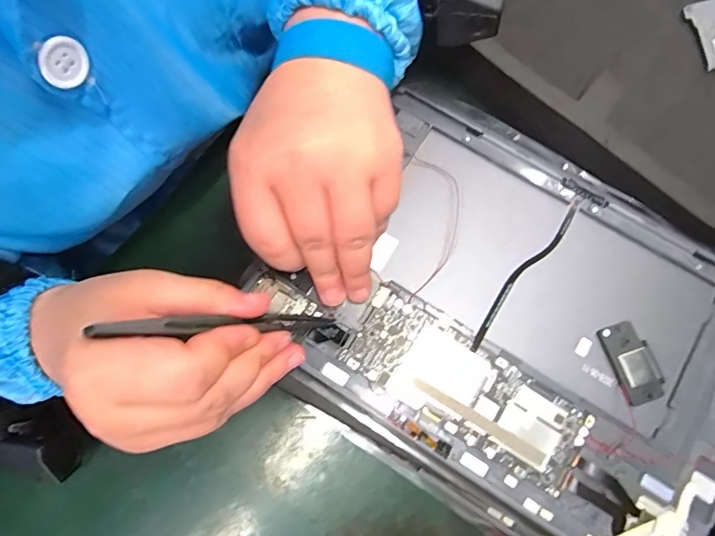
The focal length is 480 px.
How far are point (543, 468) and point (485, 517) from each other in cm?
4.7

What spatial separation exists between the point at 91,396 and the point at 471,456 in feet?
0.565

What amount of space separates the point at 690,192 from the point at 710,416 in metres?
0.126

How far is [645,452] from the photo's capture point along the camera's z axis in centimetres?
23.5

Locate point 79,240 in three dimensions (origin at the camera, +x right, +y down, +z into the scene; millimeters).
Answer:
(-151, -15, 255)

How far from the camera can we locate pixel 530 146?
27.0cm

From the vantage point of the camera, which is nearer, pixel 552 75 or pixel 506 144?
pixel 506 144

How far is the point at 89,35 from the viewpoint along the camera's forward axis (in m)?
0.188

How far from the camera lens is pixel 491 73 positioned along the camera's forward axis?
29.6 cm

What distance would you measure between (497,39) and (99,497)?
0.364 m

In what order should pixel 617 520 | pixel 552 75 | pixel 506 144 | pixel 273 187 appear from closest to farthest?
pixel 273 187
pixel 617 520
pixel 506 144
pixel 552 75

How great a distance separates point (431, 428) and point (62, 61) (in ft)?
0.754

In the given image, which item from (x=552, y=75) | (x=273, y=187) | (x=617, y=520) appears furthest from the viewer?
(x=552, y=75)

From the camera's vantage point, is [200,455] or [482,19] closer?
[482,19]

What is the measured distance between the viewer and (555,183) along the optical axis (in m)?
0.269

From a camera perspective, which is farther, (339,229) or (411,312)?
(411,312)

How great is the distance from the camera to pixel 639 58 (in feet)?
1.060

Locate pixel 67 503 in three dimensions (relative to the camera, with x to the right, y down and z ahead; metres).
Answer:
(-0.165, 0.134, 0.267)

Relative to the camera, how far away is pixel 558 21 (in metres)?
0.323

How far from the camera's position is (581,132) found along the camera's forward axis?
0.291 m

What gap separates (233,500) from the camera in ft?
0.905

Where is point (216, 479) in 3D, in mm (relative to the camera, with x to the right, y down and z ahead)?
(-83, 124, 277)

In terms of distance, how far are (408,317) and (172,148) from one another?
0.491 feet
